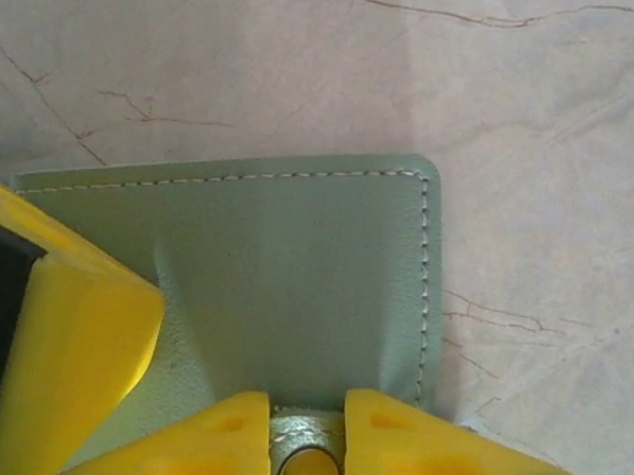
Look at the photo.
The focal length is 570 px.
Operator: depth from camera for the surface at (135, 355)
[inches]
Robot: 3.5 in
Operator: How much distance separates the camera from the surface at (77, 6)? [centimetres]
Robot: 10.8 cm
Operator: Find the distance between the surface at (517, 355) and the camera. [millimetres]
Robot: 105 mm
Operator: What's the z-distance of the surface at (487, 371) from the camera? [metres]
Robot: 0.106 m
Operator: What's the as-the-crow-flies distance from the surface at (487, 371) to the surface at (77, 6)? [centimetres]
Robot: 10.5 cm
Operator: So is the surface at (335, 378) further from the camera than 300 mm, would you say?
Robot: no
